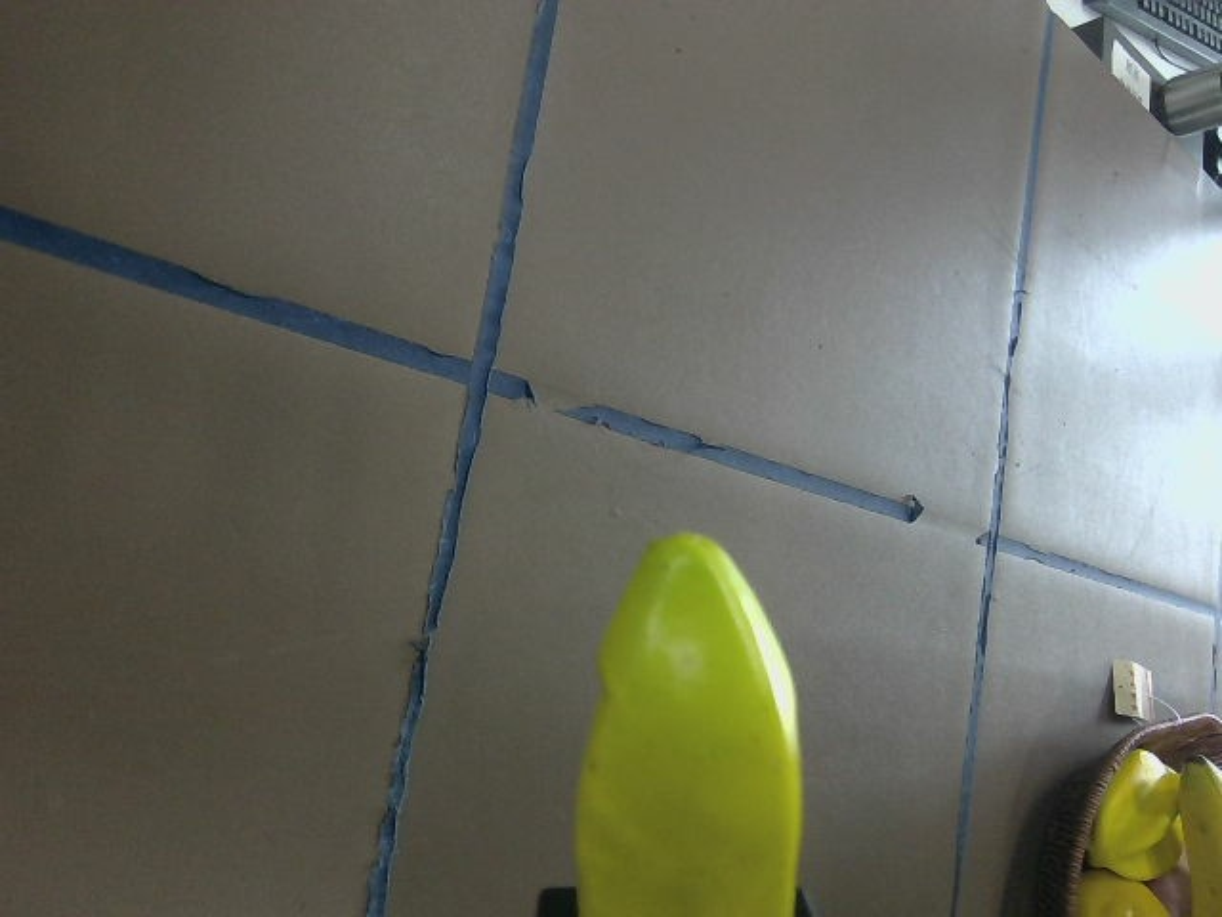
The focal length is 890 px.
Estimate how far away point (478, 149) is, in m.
0.364
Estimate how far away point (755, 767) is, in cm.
12.6
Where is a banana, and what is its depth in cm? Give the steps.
Pixel: (690, 793)
Endpoints: (594, 725), (795, 725)
Apparent size = 795 − 594 = 201 px
Real size ≈ 3.0 cm
Distance from the camera = focal length × real size / apparent size = 890 × 3.0 / 201 = 13.3 cm
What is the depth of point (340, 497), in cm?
32.8
